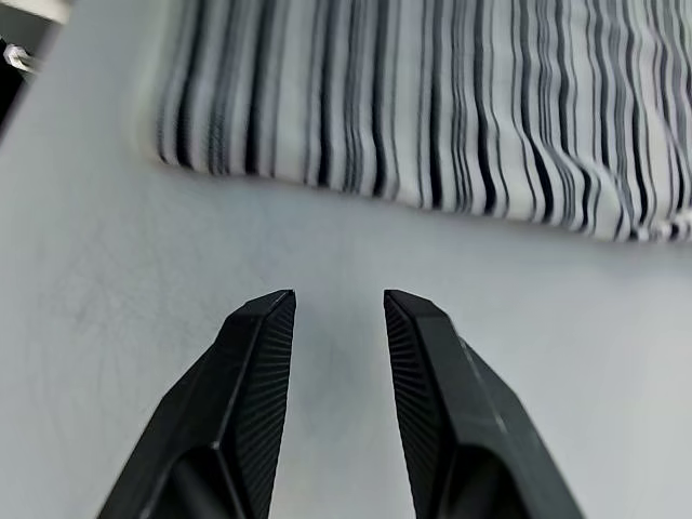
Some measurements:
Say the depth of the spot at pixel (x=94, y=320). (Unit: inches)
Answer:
roughly 4.1in
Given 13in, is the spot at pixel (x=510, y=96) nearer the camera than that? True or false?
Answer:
true
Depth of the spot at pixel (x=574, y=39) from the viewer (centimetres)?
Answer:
roughly 15.2cm
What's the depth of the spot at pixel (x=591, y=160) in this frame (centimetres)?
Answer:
roughly 14.6cm
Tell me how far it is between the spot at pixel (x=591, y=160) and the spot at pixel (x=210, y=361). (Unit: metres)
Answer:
roughly 0.174m
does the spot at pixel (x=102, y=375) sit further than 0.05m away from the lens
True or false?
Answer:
true
